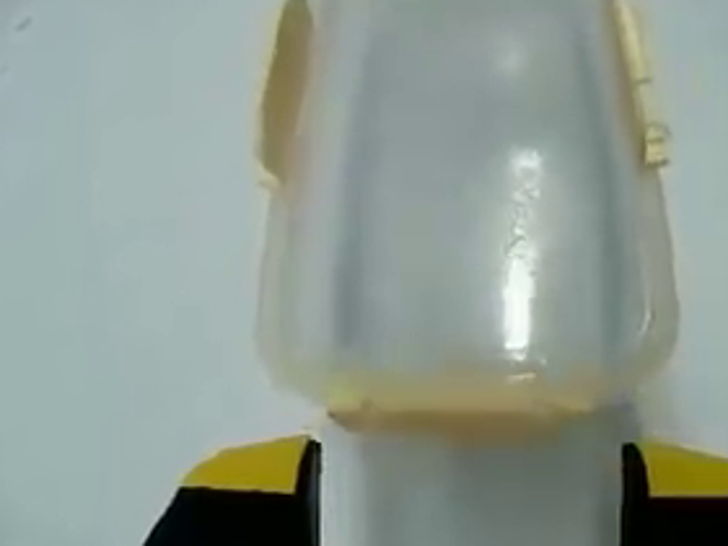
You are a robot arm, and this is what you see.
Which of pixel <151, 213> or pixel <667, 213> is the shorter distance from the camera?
Pixel <667, 213>
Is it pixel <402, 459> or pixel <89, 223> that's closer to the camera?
Pixel <402, 459>
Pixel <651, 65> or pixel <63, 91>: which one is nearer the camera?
Pixel <651, 65>
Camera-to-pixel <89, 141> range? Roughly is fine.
Around 12 in
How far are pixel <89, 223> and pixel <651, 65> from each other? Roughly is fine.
Around 12 in
